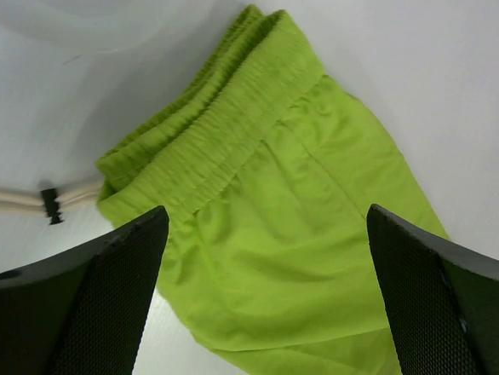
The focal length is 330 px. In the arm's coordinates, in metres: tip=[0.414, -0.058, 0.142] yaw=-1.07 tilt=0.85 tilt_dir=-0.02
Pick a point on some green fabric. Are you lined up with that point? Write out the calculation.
Green fabric: at (266, 164)
Where the gripper would land if it went straight down: (198, 174)
Offset right in the image ~ 0.059 m
Offset up in the image ~ 0.001 m
Image right, in the arm's axes = (cos(yaw), sin(yaw)) = (cos(-1.07), sin(-1.07)) = (0.480, -0.877)
Image up, in the arm's axes = (-sin(yaw), cos(yaw)) = (0.877, 0.480)
Move = offset right * image right + offset up * image up = 0.059 * (0.480, -0.877) + 0.001 * (0.877, 0.480) = (0.029, -0.051) m
Goal = tip + move = (0.414, -0.058) + (0.029, -0.051) = (0.443, -0.109) m
Distance to move = sqrt(0.029**2 + (-0.051)**2) = 0.059 m
Lined up (within 0.02 m)? 0.059 >= 0.02, so no
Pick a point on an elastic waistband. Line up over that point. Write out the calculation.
Elastic waistband: at (183, 155)
Where the gripper would land if it went straight down: (198, 174)
Offset right in the image ~ -0.010 m
Offset up in the image ~ 0.013 m
Image right, in the arm's axes = (cos(yaw), sin(yaw)) = (cos(-1.07), sin(-1.07)) = (0.480, -0.877)
Image up, in the arm's axes = (-sin(yaw), cos(yaw)) = (0.877, 0.480)
Move = offset right * image right + offset up * image up = -0.010 * (0.480, -0.877) + 0.013 * (0.877, 0.480) = (0.007, 0.015) m
Goal = tip + move = (0.414, -0.058) + (0.007, 0.015) = (0.421, -0.043) m
Distance to move = sqrt(0.007**2 + 0.015**2) = 0.017 m
Lined up to begin with (within 0.02 m)? 0.017 < 0.02, so yes
